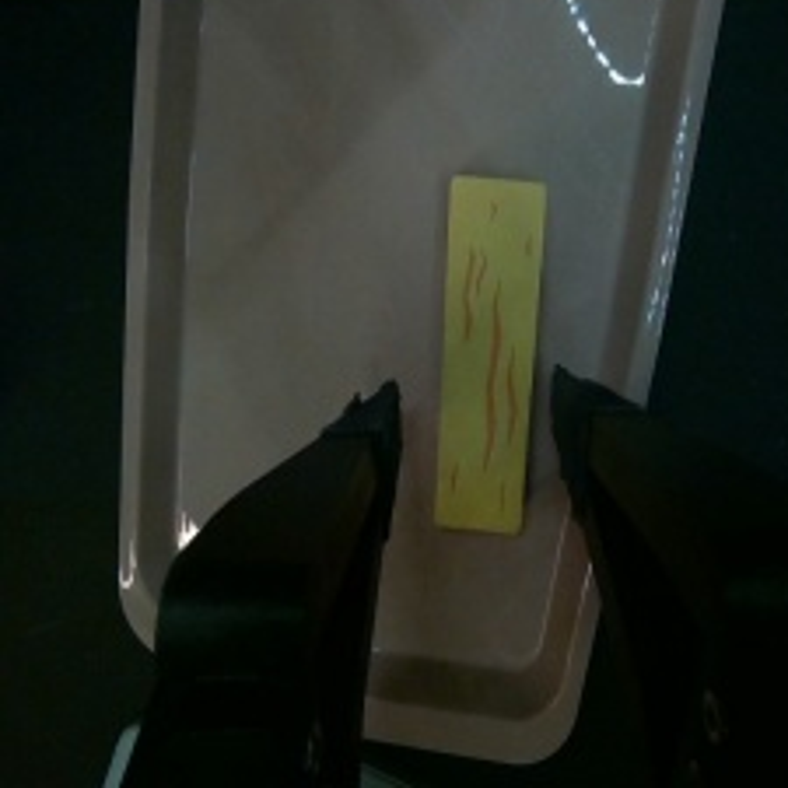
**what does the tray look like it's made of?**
It looks like a hard, glossy material, probably plastic or glazed ceramic.

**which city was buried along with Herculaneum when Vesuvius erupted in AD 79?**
Pompeii was buried in that eruption too.

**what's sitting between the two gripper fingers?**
A flat yellow strip with wavy red lines is between the fingers.

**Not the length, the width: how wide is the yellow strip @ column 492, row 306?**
0.026 m.

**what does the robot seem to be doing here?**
Picking up or placing the yellow strip

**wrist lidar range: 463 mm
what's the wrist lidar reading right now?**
The wrist lidar reads 463 mm.

